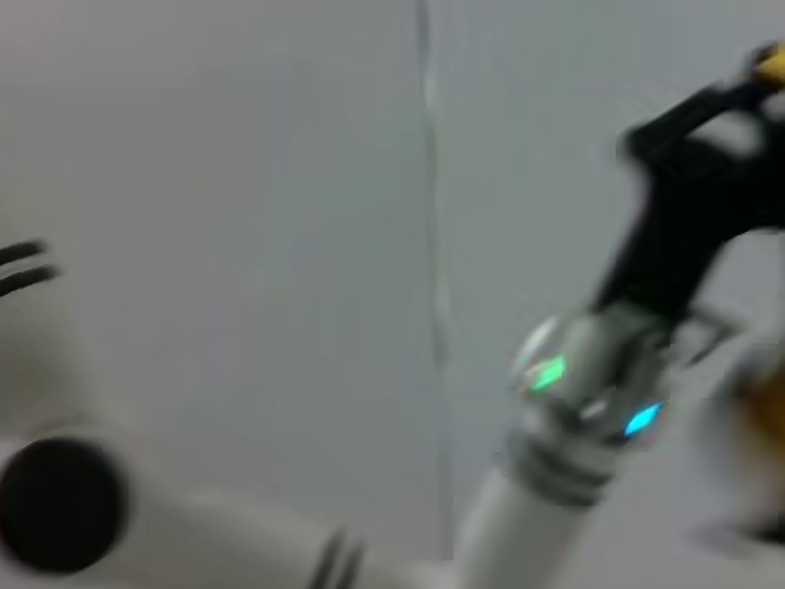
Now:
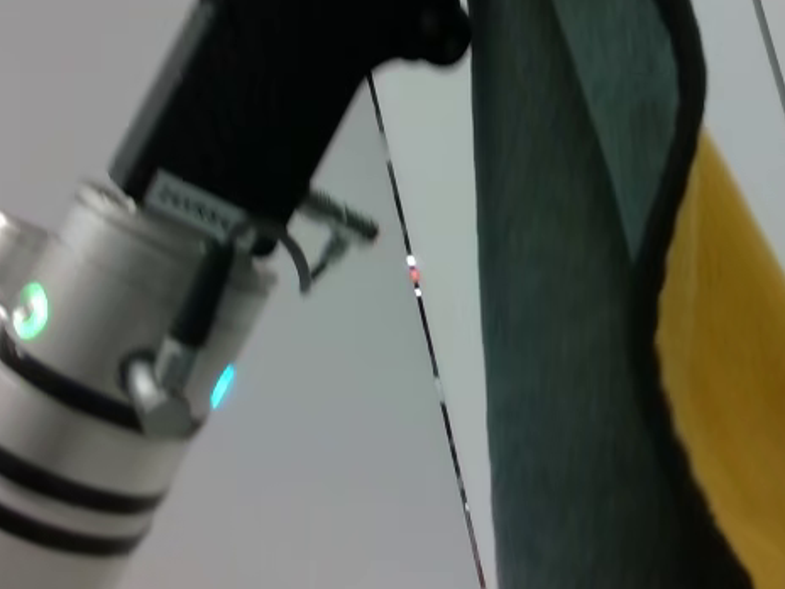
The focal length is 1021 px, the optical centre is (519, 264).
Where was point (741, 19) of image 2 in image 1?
out of view
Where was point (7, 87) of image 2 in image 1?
[572, 134]
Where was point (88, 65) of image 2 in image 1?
[630, 114]
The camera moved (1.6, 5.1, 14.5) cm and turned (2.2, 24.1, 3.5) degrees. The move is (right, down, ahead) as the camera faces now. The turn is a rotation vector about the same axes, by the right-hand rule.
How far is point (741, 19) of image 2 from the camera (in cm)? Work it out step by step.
Match in image 1: out of view, so can't triangulate
Depth by eye ≈ 69.5 cm
